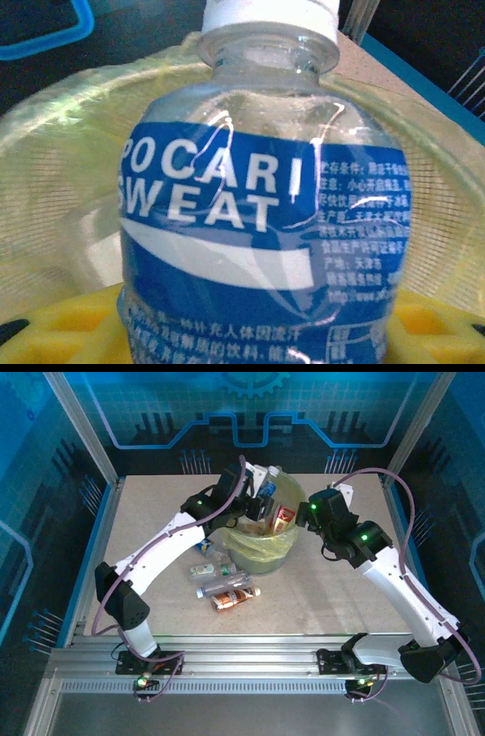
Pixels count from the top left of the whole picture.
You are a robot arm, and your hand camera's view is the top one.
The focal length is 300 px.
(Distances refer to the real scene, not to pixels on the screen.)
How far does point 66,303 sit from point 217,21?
7.8cm

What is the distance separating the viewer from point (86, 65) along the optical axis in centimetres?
41.8

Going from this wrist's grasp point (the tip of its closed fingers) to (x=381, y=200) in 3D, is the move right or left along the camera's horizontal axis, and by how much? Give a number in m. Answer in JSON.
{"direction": "right", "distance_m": 0.026}

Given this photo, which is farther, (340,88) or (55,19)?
(55,19)

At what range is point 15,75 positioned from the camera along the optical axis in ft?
1.239

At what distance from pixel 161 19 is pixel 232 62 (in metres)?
0.431

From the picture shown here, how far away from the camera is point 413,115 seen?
5.98 inches

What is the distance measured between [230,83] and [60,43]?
1.378ft

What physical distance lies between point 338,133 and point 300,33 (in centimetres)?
2.8

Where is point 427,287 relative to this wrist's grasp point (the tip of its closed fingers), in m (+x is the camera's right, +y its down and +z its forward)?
(0.097, 0.022, 0.062)

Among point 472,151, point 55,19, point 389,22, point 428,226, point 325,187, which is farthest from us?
point 389,22

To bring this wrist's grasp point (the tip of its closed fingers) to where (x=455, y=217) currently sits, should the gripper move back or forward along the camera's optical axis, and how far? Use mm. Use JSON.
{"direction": "forward", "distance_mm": 50}

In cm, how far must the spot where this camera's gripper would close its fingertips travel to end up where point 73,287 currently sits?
16.1

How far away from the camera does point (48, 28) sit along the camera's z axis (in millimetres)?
360

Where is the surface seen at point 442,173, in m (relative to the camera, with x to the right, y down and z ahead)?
(0.100, -0.004, 0.147)

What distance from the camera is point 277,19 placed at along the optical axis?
0.069m

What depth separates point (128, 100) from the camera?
0.553 ft

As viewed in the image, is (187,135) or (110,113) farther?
(110,113)

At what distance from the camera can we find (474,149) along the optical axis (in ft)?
0.452

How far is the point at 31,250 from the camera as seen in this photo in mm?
165

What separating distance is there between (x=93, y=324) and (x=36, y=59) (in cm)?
43.0

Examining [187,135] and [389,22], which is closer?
[187,135]

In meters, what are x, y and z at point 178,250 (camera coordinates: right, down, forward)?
(-0.011, 0.012, 0.052)

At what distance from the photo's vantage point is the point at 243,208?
2.06 inches

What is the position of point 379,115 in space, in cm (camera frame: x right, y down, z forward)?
(7.5, -3.6, 16.1)

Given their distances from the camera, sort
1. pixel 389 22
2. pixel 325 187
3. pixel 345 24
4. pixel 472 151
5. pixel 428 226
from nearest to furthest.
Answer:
pixel 325 187
pixel 472 151
pixel 428 226
pixel 389 22
pixel 345 24

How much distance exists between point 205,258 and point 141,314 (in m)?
0.019
